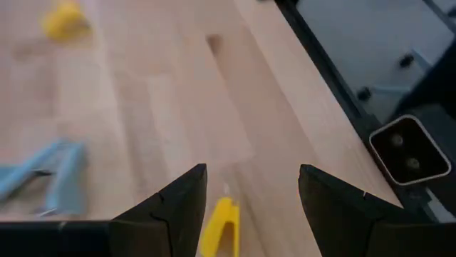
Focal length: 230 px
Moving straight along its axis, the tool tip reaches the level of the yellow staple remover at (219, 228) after 2.3 cm.
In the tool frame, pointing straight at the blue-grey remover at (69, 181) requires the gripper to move down.
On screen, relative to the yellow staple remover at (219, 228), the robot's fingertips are higher.
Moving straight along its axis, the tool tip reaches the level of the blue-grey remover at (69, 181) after 3.3 cm.
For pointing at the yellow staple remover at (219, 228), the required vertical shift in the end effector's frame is down.
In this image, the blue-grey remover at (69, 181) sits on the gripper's left.
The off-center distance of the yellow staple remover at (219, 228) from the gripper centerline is 1.7 cm left.
